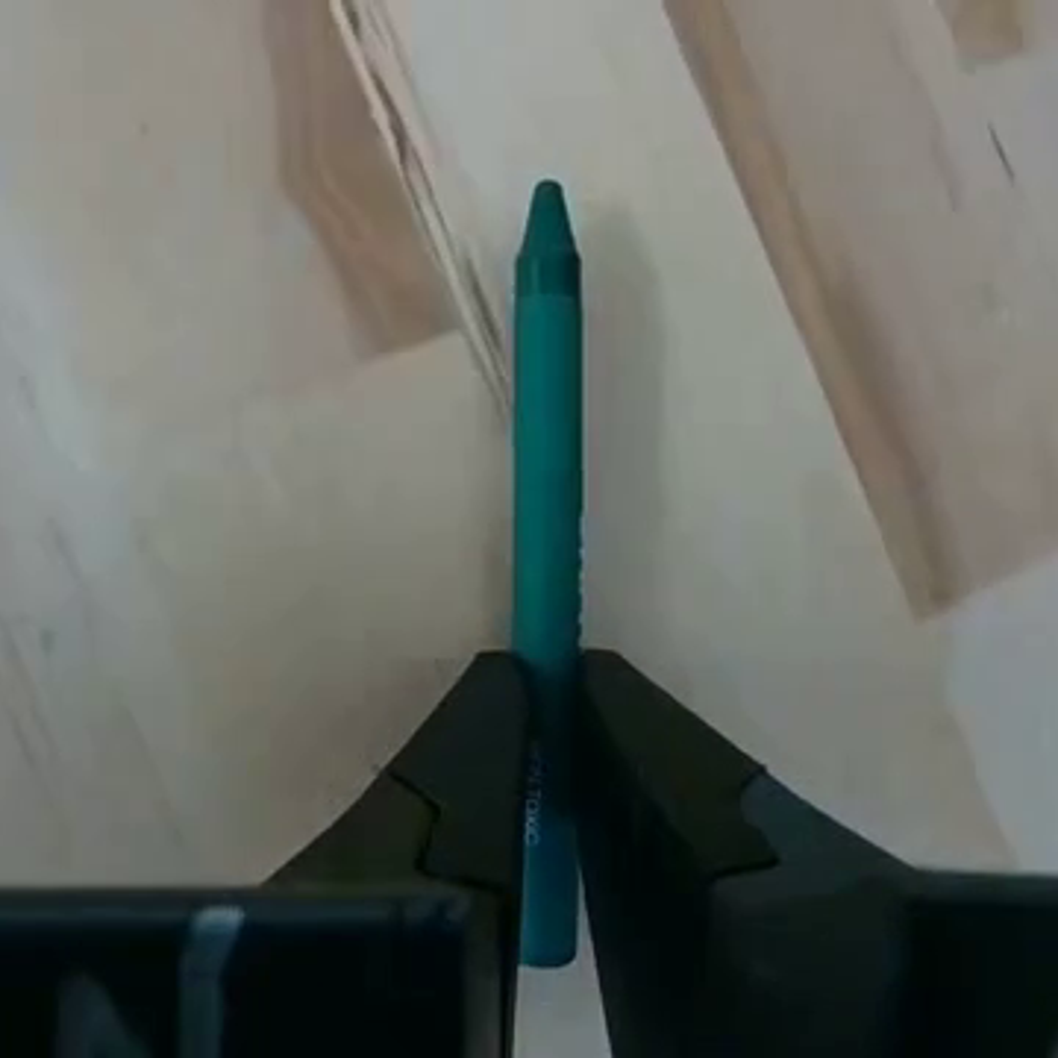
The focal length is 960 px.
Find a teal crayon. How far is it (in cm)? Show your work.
Pixel: (545, 442)
Endpoints: (548, 180), (548, 968)
Span in the image = 968 − 180 = 788 px
True span ≈ 8.8 cm
Depth = focal length × true span / span in the image = 960 × 8.8 / 788 = 10.7 cm
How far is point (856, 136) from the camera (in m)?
0.13
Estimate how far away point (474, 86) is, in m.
0.12
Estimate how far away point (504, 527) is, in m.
0.11
